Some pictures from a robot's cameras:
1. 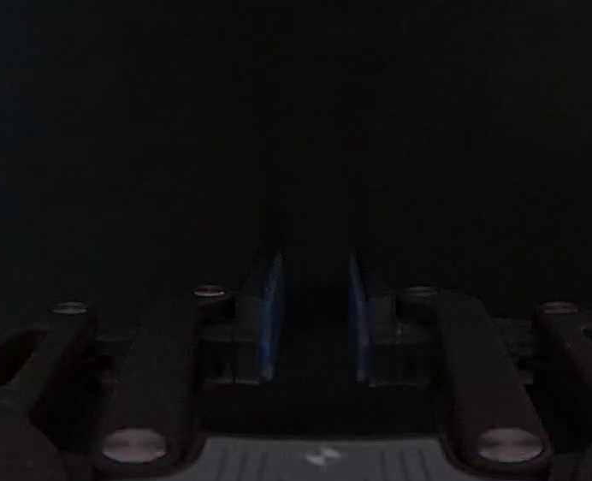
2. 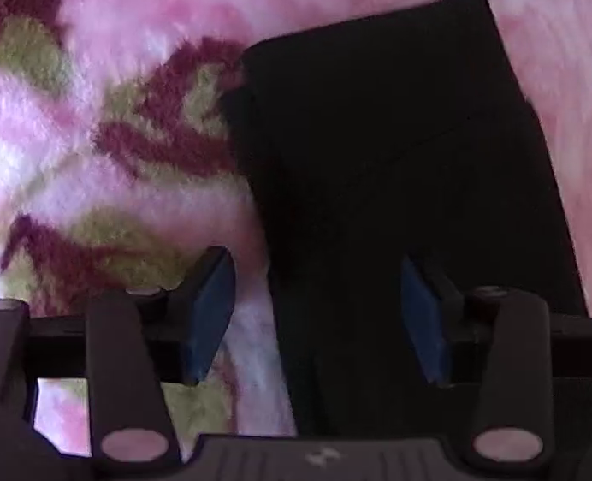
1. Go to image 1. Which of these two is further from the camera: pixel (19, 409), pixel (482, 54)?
pixel (482, 54)
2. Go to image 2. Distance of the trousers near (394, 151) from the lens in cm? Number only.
18.4
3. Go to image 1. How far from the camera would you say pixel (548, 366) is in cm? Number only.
9.3
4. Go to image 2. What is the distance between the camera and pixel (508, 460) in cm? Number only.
6.5
